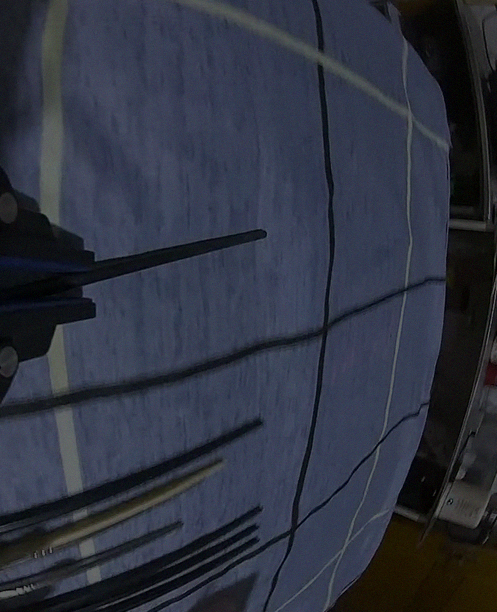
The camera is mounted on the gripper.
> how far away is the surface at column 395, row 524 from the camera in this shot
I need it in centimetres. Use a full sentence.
The distance from the camera to the surface at column 395, row 524 is 130.2cm.
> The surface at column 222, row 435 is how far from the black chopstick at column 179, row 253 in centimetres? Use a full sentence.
distance from the black chopstick at column 179, row 253 to the surface at column 222, row 435 is roughly 9.6cm
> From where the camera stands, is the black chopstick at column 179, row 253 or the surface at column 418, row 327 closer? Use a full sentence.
Of the black chopstick at column 179, row 253 and the surface at column 418, row 327, nearest the camera position is the black chopstick at column 179, row 253.
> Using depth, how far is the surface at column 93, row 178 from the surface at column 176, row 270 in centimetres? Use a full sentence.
The distance separating the surface at column 93, row 178 and the surface at column 176, row 270 is roughly 4.9cm.
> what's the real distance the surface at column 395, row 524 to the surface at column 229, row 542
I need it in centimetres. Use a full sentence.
The surface at column 229, row 542 lies at a distance from the surface at column 395, row 524 of about 144.8cm.
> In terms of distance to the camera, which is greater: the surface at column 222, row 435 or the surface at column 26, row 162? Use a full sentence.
As for the surface at column 222, row 435 and the surface at column 26, row 162, the farther away is the surface at column 222, row 435.
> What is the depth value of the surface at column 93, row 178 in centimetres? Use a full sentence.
Relative to the camera, the surface at column 93, row 178 sits at a depth of 11.5cm.
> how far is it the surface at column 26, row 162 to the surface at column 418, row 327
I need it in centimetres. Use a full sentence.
The distance of the surface at column 26, row 162 from the surface at column 418, row 327 is about 39.2cm.
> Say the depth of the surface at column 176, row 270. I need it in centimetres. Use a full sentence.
The camera is separated from the surface at column 176, row 270 by 14.9cm.
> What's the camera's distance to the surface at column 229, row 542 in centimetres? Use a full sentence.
The surface at column 229, row 542 lies at roughly 21.6cm from the camera.
